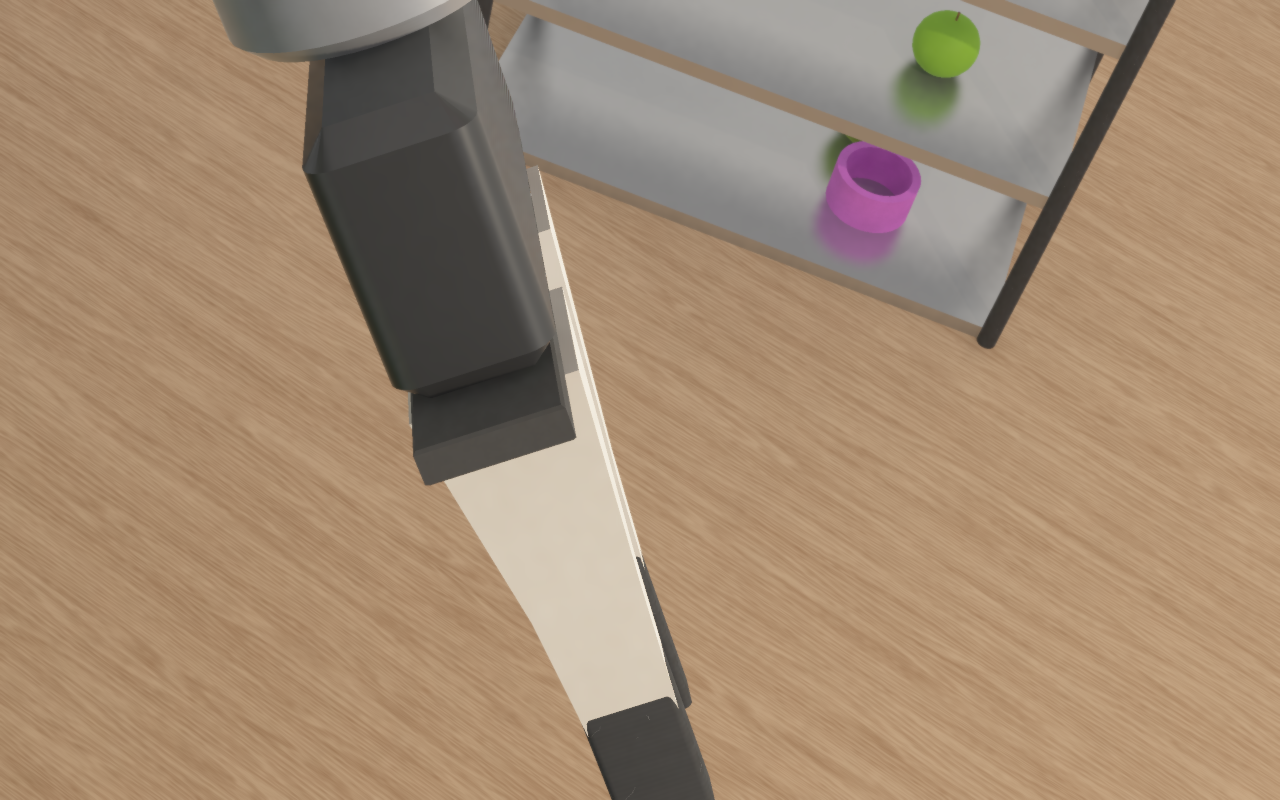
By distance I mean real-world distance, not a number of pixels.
line length the spot at pixel <393, 636> to the spot at pixel <1212, 697>: 0.79m.
estimated depth of the spot at pixel <359, 489>: 1.87m.
measured distance the spot at pixel <469, 345> to the spot at pixel <798, 192>: 1.97m.
